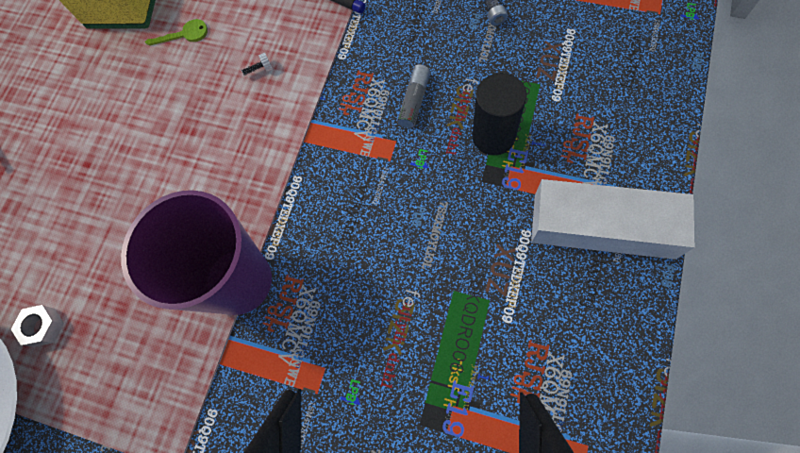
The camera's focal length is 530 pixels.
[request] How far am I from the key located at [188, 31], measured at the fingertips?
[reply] Right now, the key located at [188, 31] is 16.5 inches from the gripper tips.
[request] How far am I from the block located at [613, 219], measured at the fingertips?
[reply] Right now, the block located at [613, 219] is 9.6 inches from the gripper tips.
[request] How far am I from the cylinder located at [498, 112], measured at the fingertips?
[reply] Right now, the cylinder located at [498, 112] is 9.4 inches from the gripper tips.
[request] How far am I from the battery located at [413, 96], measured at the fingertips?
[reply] Right now, the battery located at [413, 96] is 11.7 inches from the gripper tips.
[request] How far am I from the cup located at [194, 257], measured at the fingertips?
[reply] Right now, the cup located at [194, 257] is 10.0 inches from the gripper tips.
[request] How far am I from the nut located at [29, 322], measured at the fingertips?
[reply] Right now, the nut located at [29, 322] is 13.9 inches from the gripper tips.
